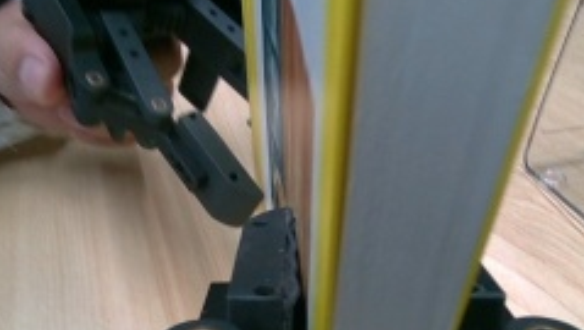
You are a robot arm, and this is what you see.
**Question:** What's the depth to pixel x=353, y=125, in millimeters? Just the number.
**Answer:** 48

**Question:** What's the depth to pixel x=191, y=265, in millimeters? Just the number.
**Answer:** 247

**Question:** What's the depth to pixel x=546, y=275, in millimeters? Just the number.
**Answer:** 242

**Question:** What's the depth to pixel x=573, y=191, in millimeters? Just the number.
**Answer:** 292

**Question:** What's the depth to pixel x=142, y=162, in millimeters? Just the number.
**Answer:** 317

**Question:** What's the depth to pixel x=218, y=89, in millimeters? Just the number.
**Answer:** 395

